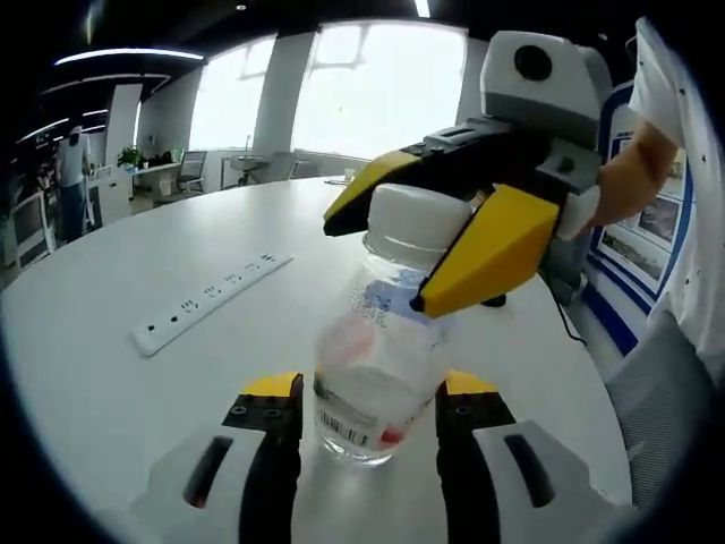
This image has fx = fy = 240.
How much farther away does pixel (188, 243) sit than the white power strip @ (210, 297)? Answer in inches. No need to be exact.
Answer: 5
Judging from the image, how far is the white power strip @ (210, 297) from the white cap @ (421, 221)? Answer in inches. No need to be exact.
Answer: 12
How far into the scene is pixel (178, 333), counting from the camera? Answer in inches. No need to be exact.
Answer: 7
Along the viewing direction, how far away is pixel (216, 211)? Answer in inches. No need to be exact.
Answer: 22
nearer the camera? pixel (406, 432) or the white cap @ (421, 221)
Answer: white cap @ (421, 221)
